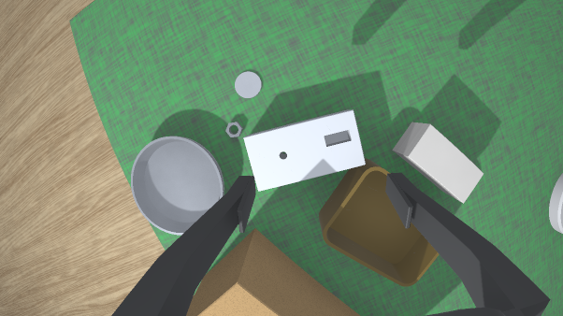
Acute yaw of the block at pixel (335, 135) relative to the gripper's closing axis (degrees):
13°
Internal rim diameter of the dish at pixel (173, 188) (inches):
3.4 in
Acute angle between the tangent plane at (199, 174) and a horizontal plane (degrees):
0°
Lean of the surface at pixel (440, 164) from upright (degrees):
90°
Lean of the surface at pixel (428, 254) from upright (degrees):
1°
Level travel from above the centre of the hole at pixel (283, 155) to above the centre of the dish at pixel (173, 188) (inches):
4.1 in
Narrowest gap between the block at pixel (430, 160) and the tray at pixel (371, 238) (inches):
0.6 in
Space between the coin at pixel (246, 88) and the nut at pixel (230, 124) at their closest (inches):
0.9 in
